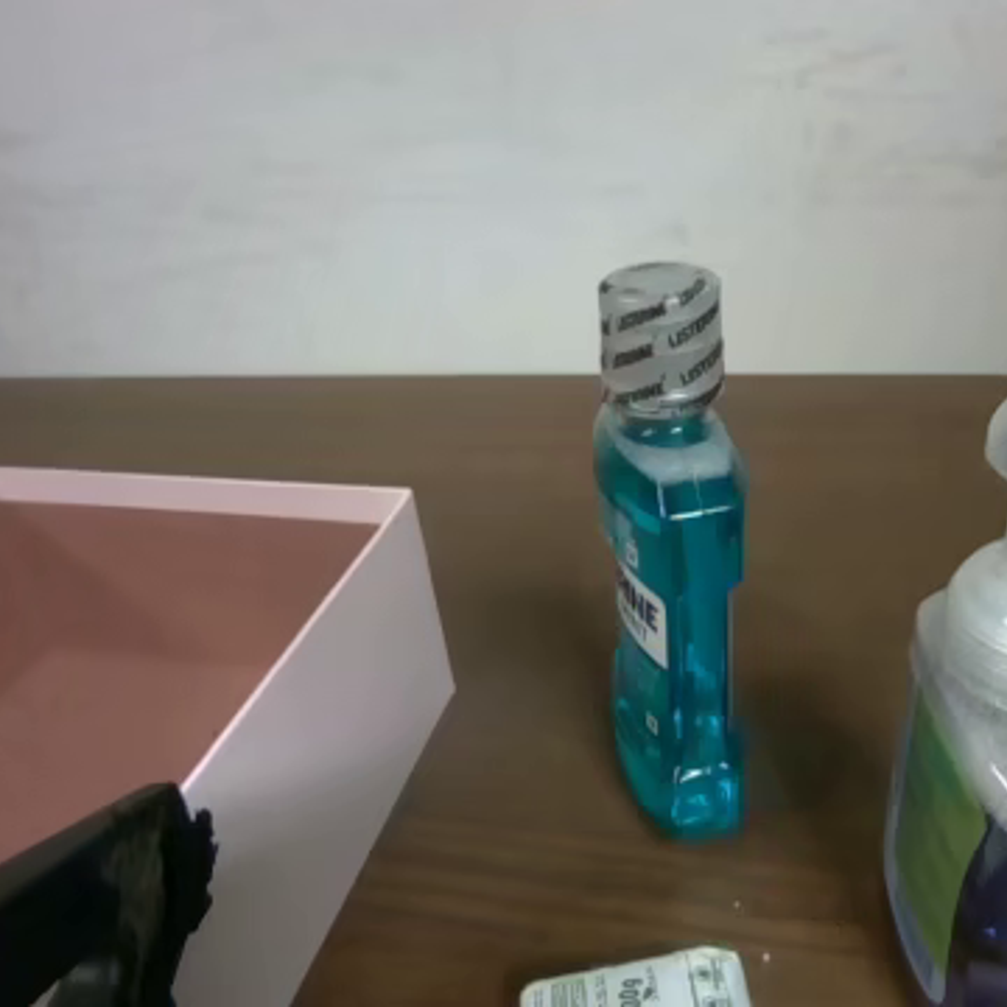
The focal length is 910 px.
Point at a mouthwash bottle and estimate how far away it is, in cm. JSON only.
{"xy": [667, 457], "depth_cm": 23.1}
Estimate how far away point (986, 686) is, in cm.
18.5
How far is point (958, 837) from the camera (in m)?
0.193
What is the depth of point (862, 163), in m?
0.545
